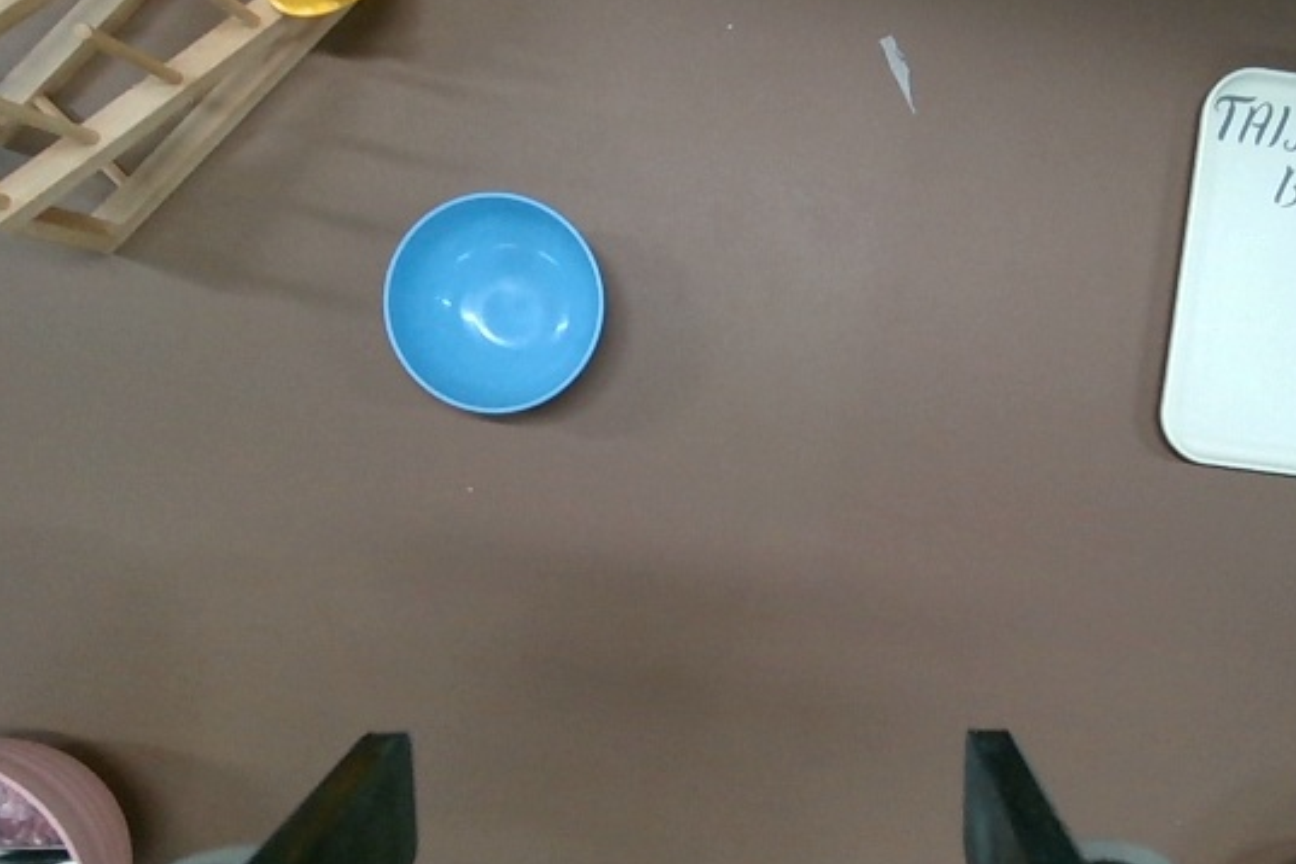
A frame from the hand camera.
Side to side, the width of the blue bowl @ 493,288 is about 5.3 inches.
